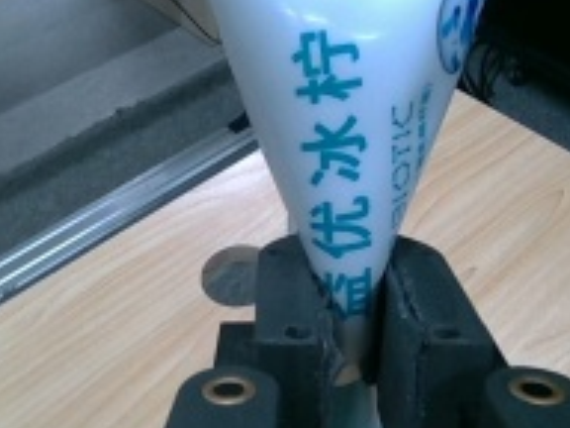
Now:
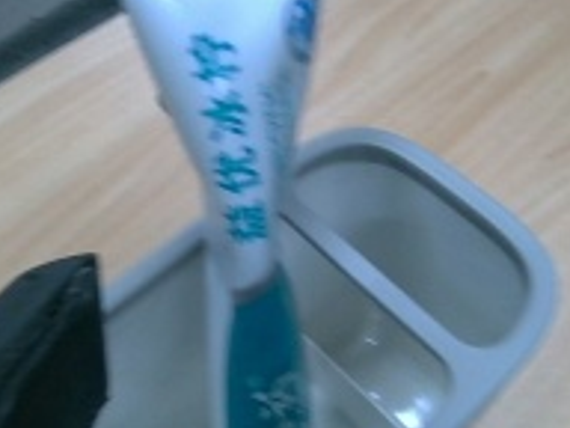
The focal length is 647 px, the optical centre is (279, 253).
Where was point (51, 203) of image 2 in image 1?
[112, 375]
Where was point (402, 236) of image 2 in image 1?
out of view
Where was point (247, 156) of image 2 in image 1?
moved
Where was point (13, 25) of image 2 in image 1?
[49, 143]
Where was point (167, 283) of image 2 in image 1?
out of view
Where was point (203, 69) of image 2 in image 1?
moved
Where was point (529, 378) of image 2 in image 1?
out of view
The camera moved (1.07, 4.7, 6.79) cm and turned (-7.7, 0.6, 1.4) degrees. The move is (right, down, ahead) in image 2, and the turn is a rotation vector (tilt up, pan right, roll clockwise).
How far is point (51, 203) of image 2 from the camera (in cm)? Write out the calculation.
In image 1: (112, 375)
Lens distortion: small
Corrected for the turn = (112, 375) rotated by (7.7, -0.6, -1.4) degrees = (109, 291)
Shift in y = 291 - 203 = 88 px
Pixels from centre = 291 - 253 = 38 px
Depth = (focal length * move down - pixels from centre * move ahead) / shift = (647 * 4.7 - 38 * 6.79) / 88 = (3040.9 - 258.02) / 88 = 2782.88 / 88 = 31.6 cm
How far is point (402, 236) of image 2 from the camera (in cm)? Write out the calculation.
In image 1: out of view, so can't triangulate
Estimated depth: about 18.5 cm
